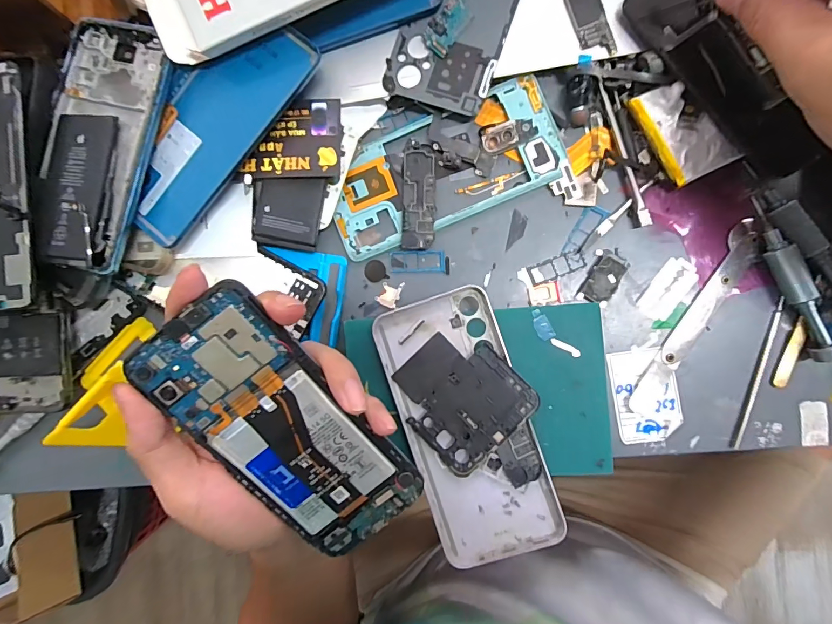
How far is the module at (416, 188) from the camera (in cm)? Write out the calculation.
Opposite edges: (418, 142), (418, 250)
Physical size across the view ≈ 7.4 cm
Size in the image = 250 - 142 = 108 px
Focal length ≈ 400 px
Depth = focal length × physical size / size in the image = 400 × 7.4 / 108 = 27.4 cm
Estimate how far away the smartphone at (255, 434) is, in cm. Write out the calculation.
Opposite edges: (172, 317), (378, 530)
Physical size across the view ≈ 15.9 cm
Size in the image = √((378 - 172)² + (530 - 317)²) = 296 px
Depth = focal length × physical size / size in the image = 400 × 15.9 / 296 = 21.5 cm
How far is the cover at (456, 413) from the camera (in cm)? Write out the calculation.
Opposite edges: (416, 351), (503, 442)
Physical size across the view ≈ 8.0 cm
Size in the image = √((503 - 416)² + (442 - 351)²) = 126 px
Depth = focal length × physical size / size in the image = 400 × 8.0 / 126 = 25.4 cm
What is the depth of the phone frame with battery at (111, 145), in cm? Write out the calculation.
Opposite edges: (128, 23), (69, 266)
Physical size across the view ≈ 16.3 cm
Size in the image = √((128 - 69)² + (266 - 23)²) = 250 px
Depth = focal length × physical size / size in the image = 400 × 16.3 / 250 = 26.1 cm
